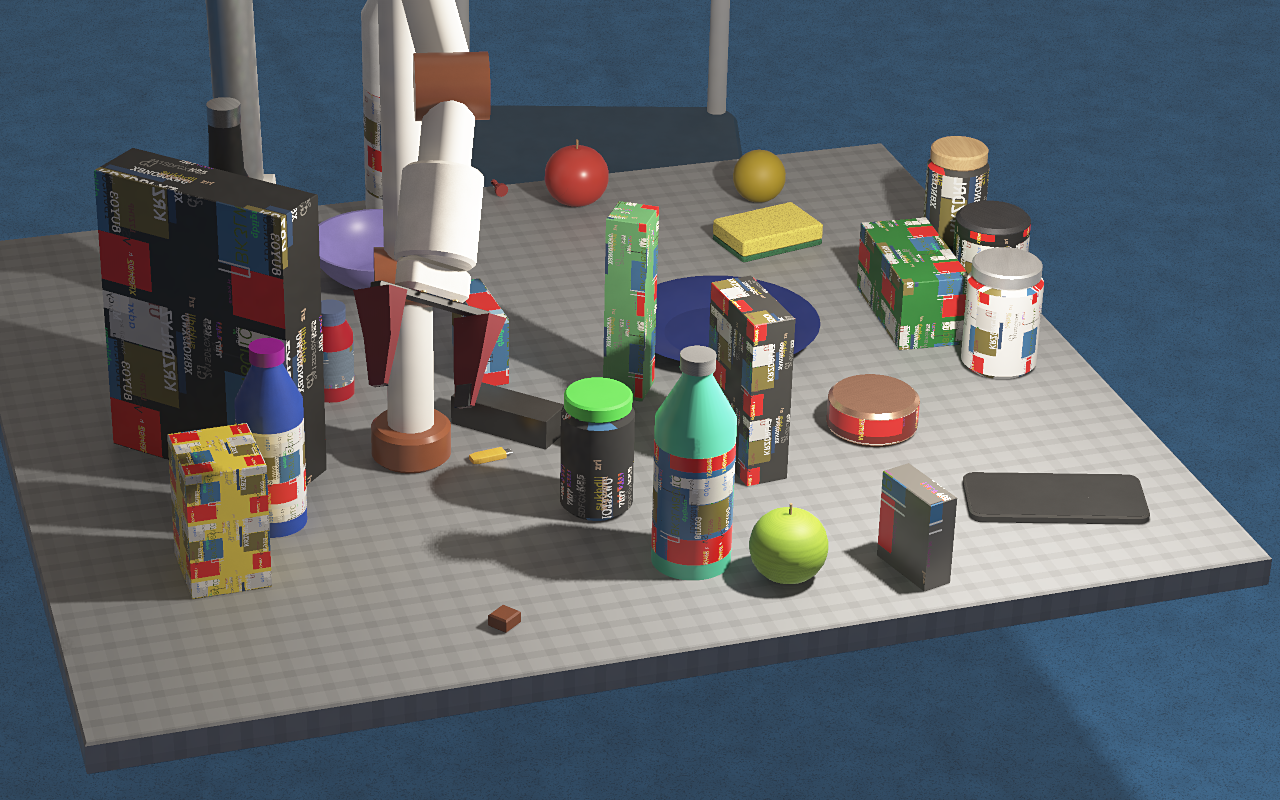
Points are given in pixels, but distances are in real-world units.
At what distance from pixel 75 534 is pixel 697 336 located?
26.28 inches

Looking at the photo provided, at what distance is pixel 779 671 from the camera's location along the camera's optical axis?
3945mm

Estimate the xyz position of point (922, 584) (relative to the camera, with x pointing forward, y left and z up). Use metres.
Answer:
(2.522, -0.239, -0.156)

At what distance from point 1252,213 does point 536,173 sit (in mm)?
1599

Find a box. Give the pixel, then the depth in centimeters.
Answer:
(204, 295), 258.3 centimeters

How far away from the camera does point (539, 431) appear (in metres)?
2.716

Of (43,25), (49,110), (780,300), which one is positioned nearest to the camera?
(780,300)

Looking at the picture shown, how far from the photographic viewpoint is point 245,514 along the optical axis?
8.089ft

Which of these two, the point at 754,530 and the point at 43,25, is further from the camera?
the point at 43,25

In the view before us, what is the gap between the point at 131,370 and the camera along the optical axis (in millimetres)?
2664

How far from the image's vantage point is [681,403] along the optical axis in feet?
8.097

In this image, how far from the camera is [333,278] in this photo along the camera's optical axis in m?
2.976

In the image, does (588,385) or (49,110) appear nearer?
(588,385)

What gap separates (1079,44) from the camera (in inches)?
233.15

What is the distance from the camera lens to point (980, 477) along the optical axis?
2679mm

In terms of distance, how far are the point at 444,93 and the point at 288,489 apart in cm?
40.4

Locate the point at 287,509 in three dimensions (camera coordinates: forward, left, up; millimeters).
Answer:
(2568, 304, -94)

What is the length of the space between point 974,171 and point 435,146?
790 mm
